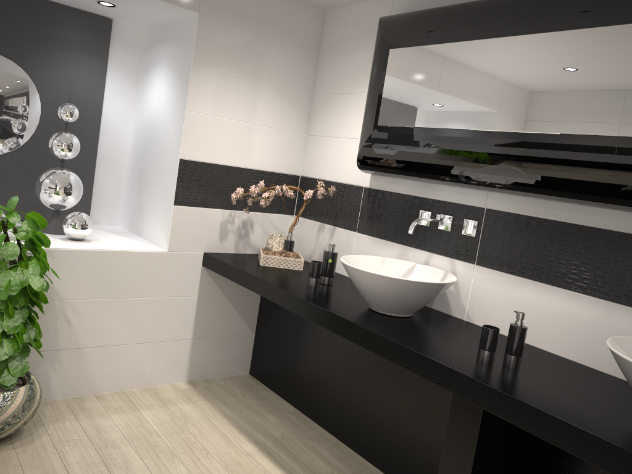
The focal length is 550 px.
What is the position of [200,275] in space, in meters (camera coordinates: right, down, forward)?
(-0.72, 0.35, 3.43)

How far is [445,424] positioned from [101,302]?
6.38ft

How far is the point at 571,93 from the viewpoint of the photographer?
206 centimetres

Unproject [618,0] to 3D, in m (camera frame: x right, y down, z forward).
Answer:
(1.09, -0.79, 1.96)

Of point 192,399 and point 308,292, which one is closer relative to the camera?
point 308,292

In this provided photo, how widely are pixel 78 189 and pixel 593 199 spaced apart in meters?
2.76

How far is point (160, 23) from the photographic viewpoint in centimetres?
355

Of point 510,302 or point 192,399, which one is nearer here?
point 510,302

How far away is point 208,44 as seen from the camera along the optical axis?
321cm

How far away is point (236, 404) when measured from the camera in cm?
329

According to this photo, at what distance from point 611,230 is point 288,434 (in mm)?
1946

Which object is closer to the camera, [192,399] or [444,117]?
[444,117]

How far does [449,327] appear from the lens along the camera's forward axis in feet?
8.18

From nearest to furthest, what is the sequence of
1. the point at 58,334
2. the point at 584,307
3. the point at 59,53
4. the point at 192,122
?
the point at 584,307 → the point at 58,334 → the point at 192,122 → the point at 59,53

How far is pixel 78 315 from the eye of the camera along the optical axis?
118 inches

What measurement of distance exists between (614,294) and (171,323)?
2415 mm

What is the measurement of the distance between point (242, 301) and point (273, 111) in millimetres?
1272

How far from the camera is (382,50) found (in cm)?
287

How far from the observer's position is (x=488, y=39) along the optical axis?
93.0 inches

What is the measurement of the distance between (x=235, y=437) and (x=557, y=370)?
167 cm

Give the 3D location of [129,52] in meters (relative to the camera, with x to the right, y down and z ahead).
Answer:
(-1.28, -1.15, 3.76)

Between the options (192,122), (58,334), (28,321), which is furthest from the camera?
(192,122)

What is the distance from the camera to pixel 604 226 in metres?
2.19
